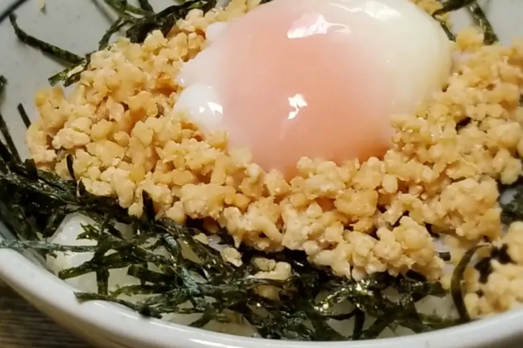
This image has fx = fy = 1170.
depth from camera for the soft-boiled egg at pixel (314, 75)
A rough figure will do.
Approx. 9 inches.
